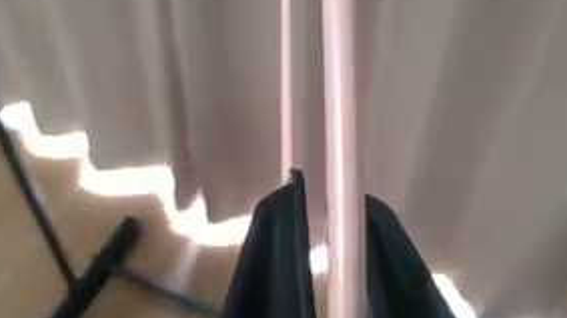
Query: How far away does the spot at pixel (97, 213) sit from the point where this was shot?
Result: approx. 125.8 centimeters
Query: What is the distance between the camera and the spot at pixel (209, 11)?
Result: approx. 89.9 centimeters
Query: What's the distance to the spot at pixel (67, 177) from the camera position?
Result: approx. 130.5 centimeters
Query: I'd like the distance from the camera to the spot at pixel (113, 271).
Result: approx. 118.3 centimeters
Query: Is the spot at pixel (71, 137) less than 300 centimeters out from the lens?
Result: yes
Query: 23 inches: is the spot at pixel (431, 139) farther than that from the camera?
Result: yes
